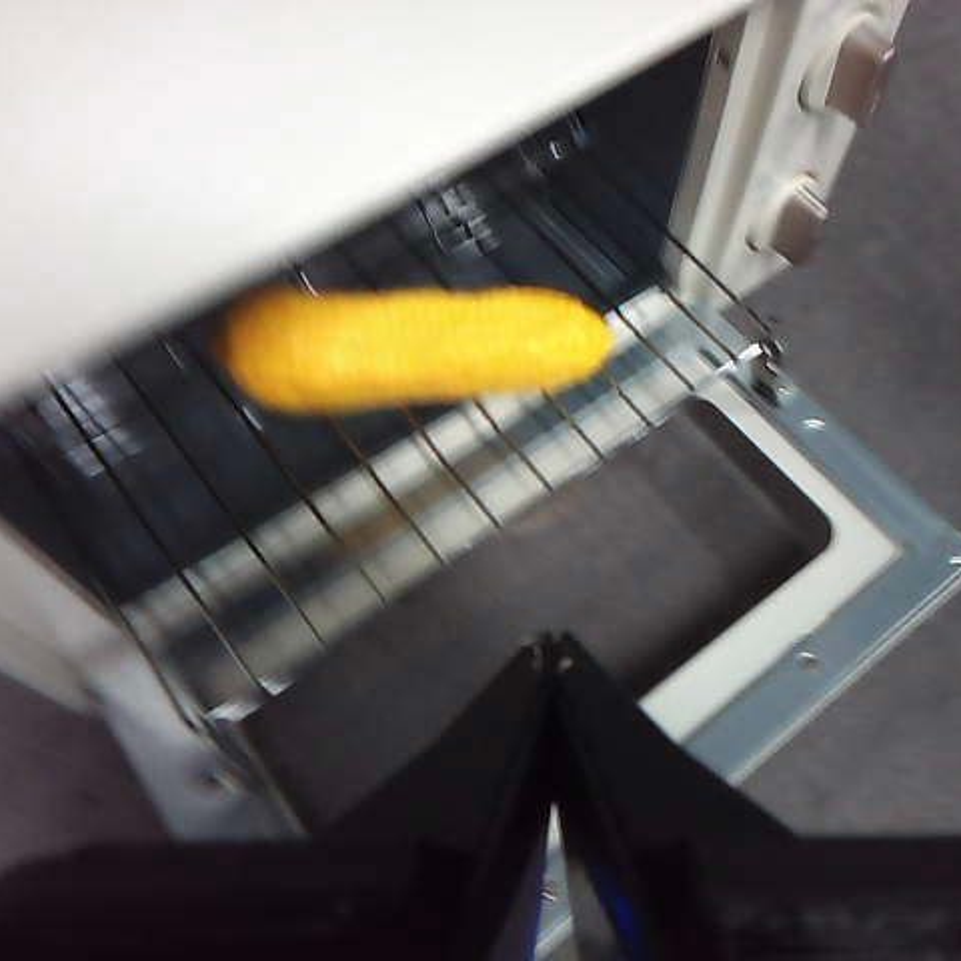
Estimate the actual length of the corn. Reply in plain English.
The actual length of the corn is close to 12.7 centimetres.

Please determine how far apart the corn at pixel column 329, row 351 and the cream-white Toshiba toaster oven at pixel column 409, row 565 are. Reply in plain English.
The real-world distance between the corn at pixel column 329, row 351 and the cream-white Toshiba toaster oven at pixel column 409, row 565 is approximately 13.6 centimetres.

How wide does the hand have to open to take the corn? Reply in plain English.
In reality, the corn is 3.5 centimetres wide.

